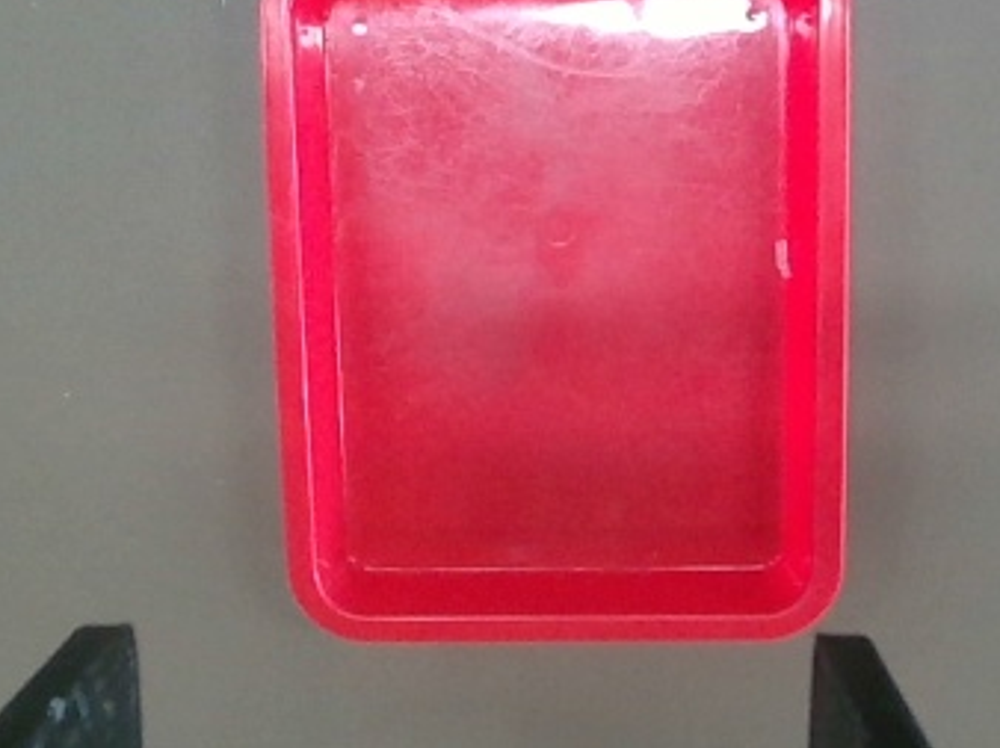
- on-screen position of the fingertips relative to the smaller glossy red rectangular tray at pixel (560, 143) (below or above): below
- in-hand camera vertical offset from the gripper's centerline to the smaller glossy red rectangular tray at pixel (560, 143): 0.063 m up
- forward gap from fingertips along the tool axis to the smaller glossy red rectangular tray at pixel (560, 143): 0.394 m
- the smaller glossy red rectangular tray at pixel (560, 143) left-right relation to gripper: right
